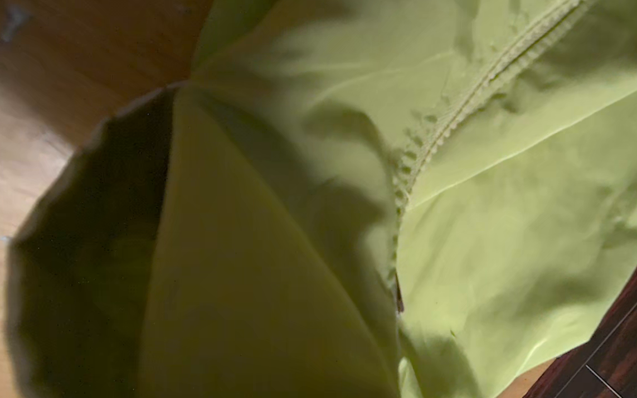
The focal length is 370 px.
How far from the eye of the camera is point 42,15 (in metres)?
0.102

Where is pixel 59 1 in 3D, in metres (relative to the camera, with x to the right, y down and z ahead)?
(-0.057, -0.042, 0.102)

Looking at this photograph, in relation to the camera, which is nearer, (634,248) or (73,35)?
(73,35)

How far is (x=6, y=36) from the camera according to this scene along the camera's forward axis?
10.2 cm

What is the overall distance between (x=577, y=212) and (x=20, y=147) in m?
0.263

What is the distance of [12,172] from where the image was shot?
4.54 inches

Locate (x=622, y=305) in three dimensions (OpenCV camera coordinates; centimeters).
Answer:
(58.4, 19.2, 61.4)

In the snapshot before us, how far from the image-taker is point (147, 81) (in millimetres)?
117

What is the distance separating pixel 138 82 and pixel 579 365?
818 millimetres

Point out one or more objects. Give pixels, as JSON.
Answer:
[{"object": "jacket", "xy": [509, 165]}]

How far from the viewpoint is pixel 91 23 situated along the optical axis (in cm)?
10.6

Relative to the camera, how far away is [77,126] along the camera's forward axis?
11.6 cm

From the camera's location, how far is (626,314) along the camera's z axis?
0.604 metres

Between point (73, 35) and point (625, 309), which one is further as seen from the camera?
point (625, 309)

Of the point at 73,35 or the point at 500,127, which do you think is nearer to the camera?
the point at 73,35

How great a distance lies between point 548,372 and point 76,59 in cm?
83.1

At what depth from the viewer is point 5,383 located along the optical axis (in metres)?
0.145
